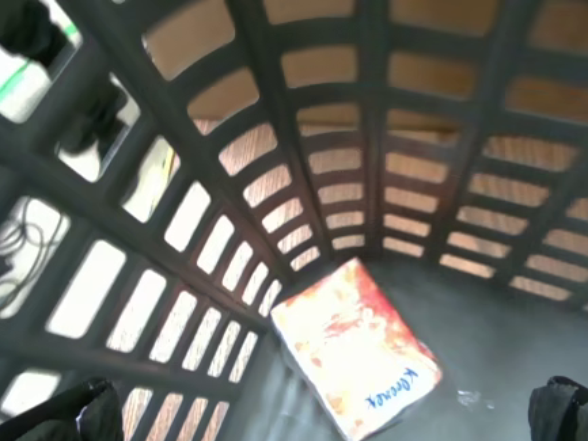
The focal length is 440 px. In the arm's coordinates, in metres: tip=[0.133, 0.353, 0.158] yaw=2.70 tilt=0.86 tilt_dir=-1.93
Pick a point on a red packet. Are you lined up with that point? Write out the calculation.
Red packet: at (368, 367)
Where the gripper would land if lowered vertically: (353, 417)
Error right in the picture ≈ 0.007 m
Error up in the picture ≈ 0.022 m
Picture right, in the arm's axes = (cos(yaw), sin(yaw)) = (cos(2.70), sin(2.70)) = (-0.904, 0.427)
Picture up, in the arm's axes = (-sin(yaw), cos(yaw)) = (-0.427, -0.904)
Move = error right × picture right + error up × picture up = 0.007 × (-0.904, 0.427) + 0.022 × (-0.427, -0.904) = (-0.016, -0.017) m
New position = tip + move = (0.133, 0.353) + (-0.016, -0.017) = (0.117, 0.336) m
Length of the move = √((-0.016)² + (-0.017)²) = 0.023 m
Lined up (within 0.02 m)? 0.023 ≥ 0.02, so no
